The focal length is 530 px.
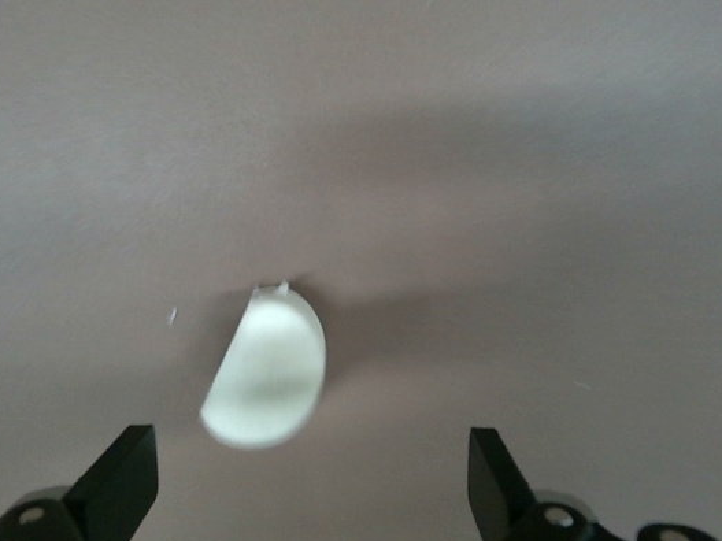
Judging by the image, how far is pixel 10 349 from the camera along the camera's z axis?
0.752ft

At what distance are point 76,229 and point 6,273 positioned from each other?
36 millimetres

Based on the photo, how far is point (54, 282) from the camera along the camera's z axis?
0.738 feet

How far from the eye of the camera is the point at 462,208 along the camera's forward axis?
235 millimetres

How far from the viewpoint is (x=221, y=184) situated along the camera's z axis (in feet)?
0.731

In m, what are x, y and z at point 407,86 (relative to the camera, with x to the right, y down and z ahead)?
(0.020, -0.077, 0.221)

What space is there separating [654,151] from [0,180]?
281mm

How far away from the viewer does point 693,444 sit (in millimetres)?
270

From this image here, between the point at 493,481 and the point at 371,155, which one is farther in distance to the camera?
the point at 371,155

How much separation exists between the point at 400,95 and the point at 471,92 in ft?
0.100

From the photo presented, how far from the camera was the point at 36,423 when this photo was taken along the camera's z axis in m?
0.237

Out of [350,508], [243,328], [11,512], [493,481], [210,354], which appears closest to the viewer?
[11,512]

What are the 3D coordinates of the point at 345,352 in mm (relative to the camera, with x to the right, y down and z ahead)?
(-7, 37, 244)

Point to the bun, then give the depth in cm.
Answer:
[266, 375], 21.5 cm

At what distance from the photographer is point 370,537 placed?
0.869ft

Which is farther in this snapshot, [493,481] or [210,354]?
[210,354]

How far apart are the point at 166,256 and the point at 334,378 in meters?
0.093

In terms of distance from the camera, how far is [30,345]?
0.230 metres
